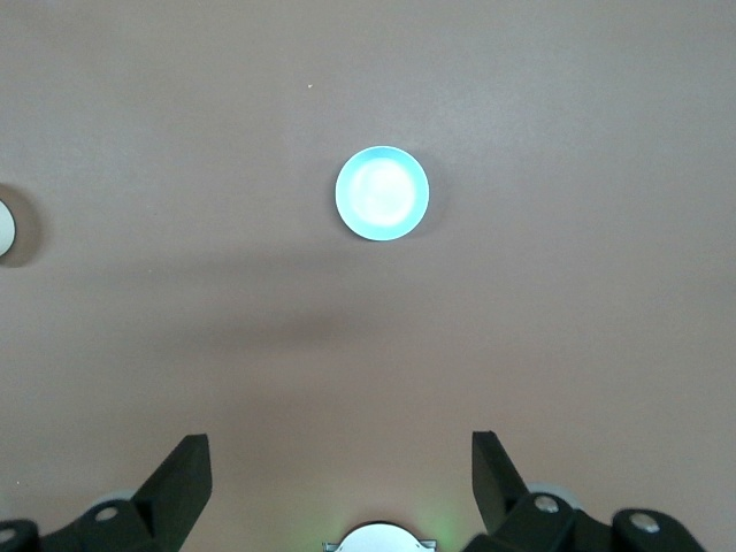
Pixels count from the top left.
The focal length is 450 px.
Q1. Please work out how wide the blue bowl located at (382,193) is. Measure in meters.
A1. 0.126 m

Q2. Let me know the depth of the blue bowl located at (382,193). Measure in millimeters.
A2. 606 mm

